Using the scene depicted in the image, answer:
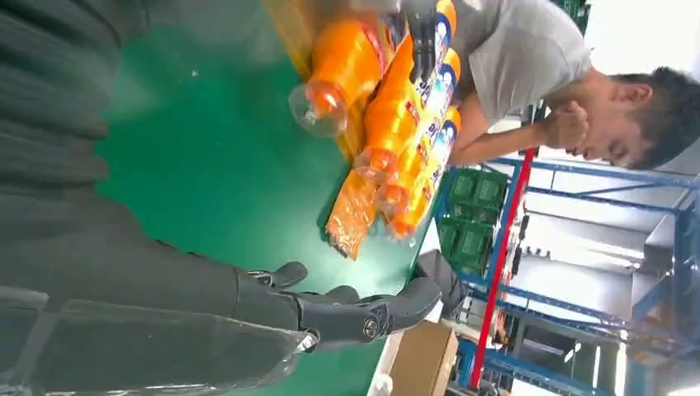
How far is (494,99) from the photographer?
0.741m

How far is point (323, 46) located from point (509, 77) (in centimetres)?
48.5

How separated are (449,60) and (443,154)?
0.171 metres

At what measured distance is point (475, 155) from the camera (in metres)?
0.811

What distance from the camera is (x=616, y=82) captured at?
679 millimetres

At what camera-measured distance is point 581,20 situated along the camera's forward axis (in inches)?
112.37

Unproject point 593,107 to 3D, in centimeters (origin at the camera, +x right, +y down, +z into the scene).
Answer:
(47.5, -18.2, 69.0)

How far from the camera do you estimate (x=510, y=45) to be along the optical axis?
687 millimetres

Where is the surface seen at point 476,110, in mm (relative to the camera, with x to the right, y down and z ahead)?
(272, -196, 767)

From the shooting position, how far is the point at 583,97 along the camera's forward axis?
695 mm

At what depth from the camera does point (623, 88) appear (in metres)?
0.671

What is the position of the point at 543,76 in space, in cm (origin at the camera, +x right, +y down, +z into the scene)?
(37.4, -24.1, 68.5)

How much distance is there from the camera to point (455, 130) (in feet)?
2.310

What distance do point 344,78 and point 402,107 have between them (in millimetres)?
146

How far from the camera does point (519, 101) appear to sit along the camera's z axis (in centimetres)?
72.4
